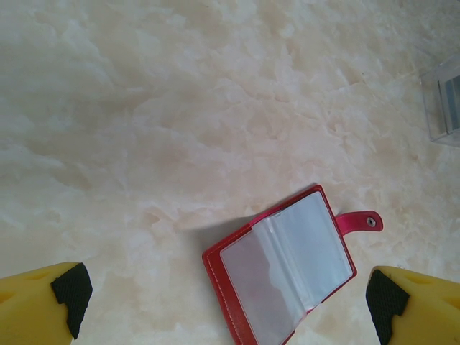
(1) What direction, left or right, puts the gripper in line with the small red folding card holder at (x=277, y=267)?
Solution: Right, as far as I can tell.
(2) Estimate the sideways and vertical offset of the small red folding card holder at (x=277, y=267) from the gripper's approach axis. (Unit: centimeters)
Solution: Move the gripper 4.4 cm to the right and 11.1 cm down.
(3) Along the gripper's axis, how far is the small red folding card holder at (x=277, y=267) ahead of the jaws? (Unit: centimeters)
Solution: Estimated 11.9 cm.
